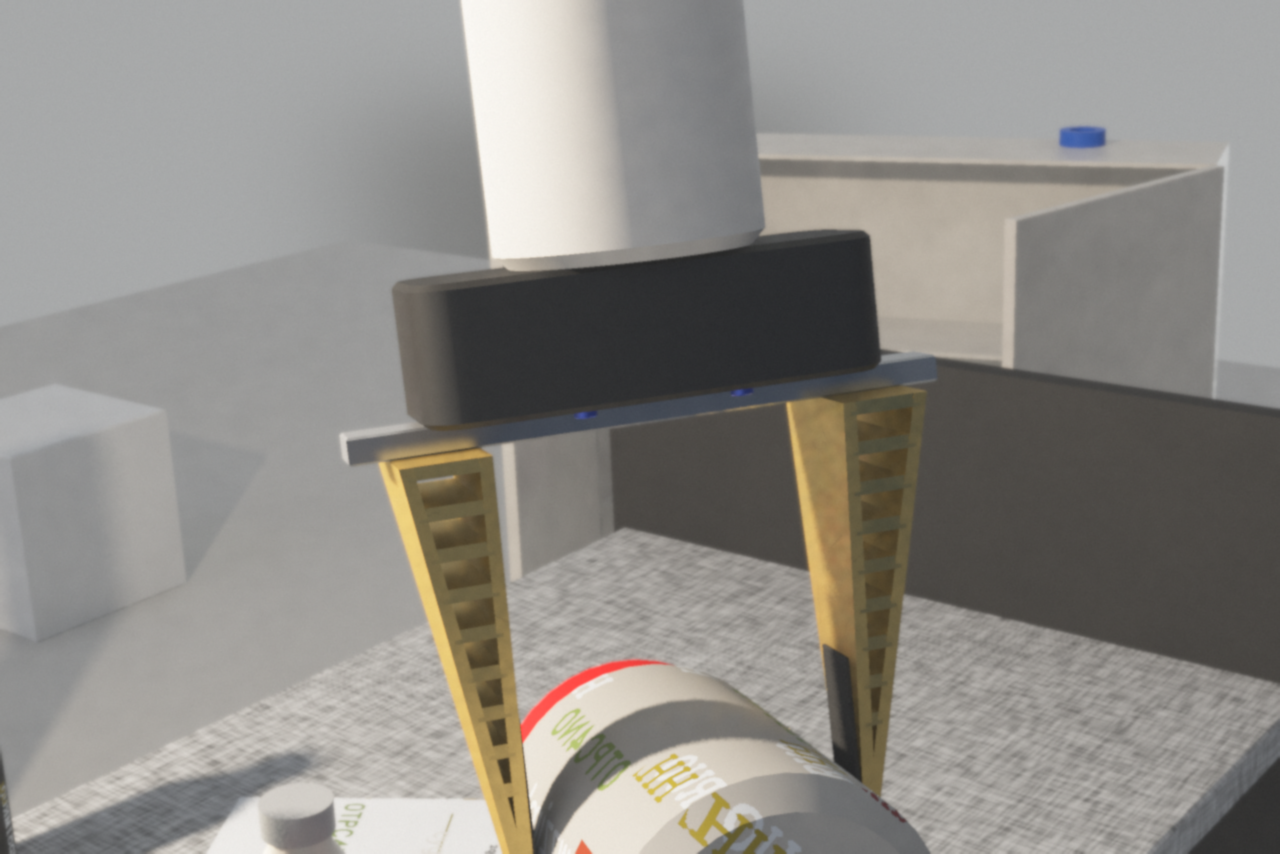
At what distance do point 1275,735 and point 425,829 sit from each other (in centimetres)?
53.1

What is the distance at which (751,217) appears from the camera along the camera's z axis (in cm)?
38.7

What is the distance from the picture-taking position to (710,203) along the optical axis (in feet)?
1.236

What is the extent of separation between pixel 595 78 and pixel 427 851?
0.777 m

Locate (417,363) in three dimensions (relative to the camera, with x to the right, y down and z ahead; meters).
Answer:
(-0.045, -0.013, 0.380)

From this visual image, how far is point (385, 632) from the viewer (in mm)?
3495

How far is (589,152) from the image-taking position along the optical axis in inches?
14.58

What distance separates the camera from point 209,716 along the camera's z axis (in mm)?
3182

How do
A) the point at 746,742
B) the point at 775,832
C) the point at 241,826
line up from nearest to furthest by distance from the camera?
1. the point at 775,832
2. the point at 746,742
3. the point at 241,826

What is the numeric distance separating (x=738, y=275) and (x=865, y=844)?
0.117 m

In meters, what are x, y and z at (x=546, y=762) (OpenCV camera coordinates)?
(-0.021, 0.076, 0.428)

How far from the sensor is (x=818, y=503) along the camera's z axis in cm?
42.2

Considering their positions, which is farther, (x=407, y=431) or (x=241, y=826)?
(x=241, y=826)

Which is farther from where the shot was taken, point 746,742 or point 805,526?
point 805,526

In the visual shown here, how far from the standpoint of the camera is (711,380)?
38.9 cm

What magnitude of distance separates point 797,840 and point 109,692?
3.104 meters

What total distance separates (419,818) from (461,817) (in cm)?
2.5

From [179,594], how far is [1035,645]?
2687 millimetres

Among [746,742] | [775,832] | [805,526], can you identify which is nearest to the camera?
[775,832]

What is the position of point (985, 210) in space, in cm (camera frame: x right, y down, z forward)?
(45.5, -28.5, 248.5)

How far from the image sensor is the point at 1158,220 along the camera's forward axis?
2.119 meters

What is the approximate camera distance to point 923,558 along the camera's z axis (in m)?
1.386
